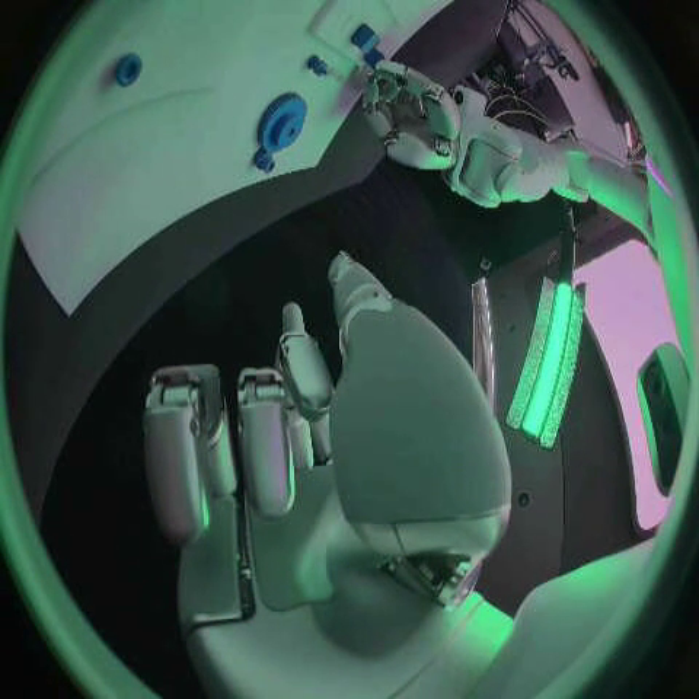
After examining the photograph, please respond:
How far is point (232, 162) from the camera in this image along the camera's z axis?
0.15 meters

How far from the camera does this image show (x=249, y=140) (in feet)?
0.48

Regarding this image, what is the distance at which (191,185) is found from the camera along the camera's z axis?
129mm
